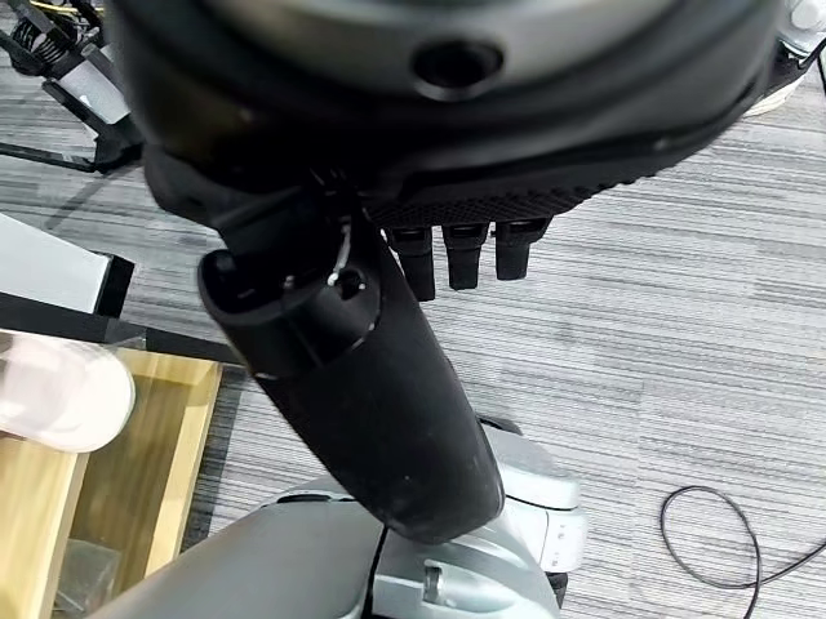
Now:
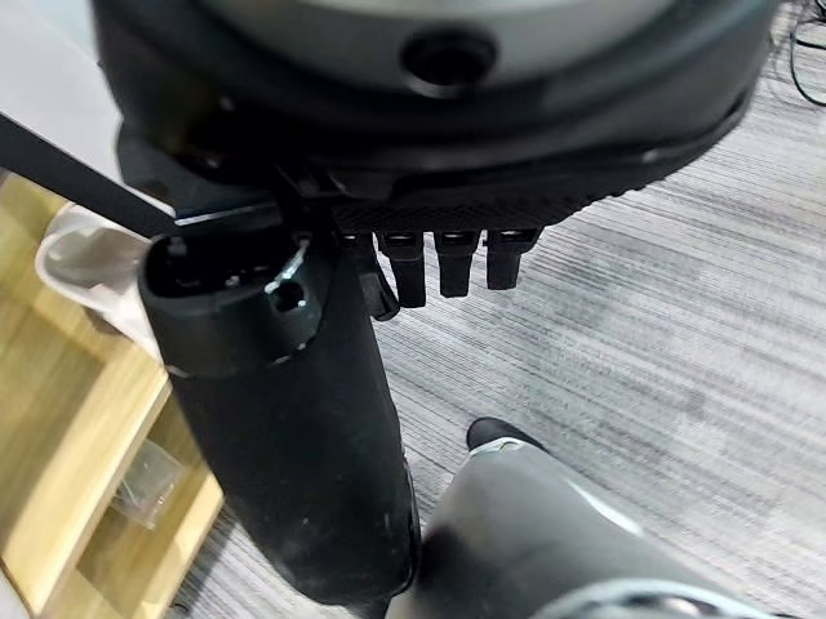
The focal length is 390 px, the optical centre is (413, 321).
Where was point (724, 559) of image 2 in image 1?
[612, 439]
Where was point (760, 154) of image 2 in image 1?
hidden
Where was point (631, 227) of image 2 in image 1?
hidden
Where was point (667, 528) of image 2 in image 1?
[567, 431]
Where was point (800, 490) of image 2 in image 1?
[647, 369]
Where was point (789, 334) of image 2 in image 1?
[607, 255]
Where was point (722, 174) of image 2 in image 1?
hidden
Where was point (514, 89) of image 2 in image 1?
on the gripper
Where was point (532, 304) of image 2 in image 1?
hidden
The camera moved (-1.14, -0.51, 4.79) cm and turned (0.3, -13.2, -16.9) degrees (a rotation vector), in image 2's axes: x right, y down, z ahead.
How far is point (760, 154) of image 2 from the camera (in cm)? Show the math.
Match in image 1: hidden, so can't triangulate
Estimated depth ≈ 56.2 cm
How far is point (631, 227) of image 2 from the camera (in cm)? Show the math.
Match in image 1: hidden, so can't triangulate
Estimated depth ≈ 57.8 cm
